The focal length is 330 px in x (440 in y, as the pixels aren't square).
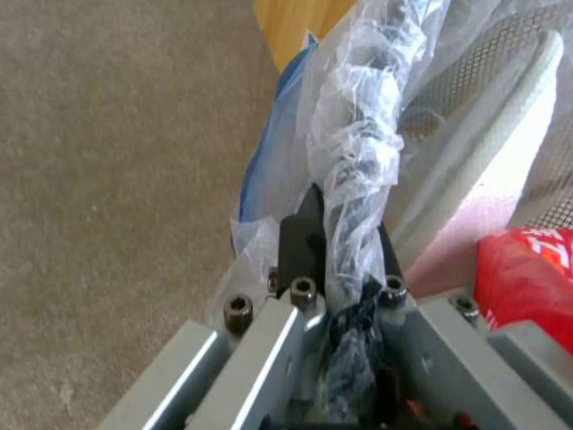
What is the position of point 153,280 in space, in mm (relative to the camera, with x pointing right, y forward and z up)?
(-172, 427, -64)

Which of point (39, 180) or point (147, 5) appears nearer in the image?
point (39, 180)

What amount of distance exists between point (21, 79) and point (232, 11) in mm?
343

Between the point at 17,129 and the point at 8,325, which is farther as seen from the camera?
the point at 17,129

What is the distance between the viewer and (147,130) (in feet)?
1.616

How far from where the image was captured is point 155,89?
1.703ft

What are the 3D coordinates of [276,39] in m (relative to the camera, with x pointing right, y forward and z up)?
(-0.016, 0.569, 0.231)

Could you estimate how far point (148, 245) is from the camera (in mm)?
440

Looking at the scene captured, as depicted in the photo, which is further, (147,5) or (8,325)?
(147,5)

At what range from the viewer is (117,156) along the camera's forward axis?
46.6cm

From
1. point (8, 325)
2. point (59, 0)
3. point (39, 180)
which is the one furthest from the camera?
point (59, 0)

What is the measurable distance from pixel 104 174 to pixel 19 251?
117 millimetres

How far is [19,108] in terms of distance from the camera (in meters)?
0.449

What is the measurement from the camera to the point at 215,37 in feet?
1.917

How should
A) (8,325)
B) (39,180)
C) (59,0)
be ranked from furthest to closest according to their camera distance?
(59,0) > (39,180) > (8,325)

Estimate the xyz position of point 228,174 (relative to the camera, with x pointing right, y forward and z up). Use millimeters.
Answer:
(-89, 510, 47)

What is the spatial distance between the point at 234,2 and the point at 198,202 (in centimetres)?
32.6

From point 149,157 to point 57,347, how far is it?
0.699 feet

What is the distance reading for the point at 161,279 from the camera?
0.431 m

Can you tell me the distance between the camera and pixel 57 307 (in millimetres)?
387

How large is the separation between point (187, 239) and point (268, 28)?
32.4cm

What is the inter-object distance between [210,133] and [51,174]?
0.705 feet

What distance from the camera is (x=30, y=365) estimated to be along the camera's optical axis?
363 millimetres
